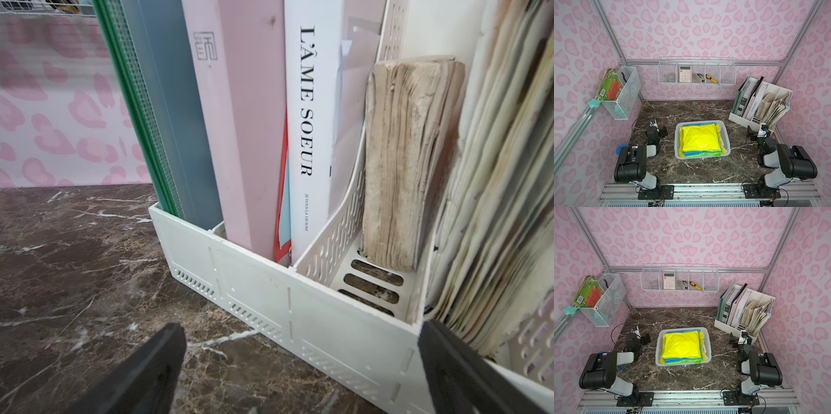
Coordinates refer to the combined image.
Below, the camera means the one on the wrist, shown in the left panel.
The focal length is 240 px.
(1) Would you say the white slotted file organiser at (x=255, y=281) is less than 240 millimeters from the gripper's fingertips? Reply YES or NO.
Solution: YES
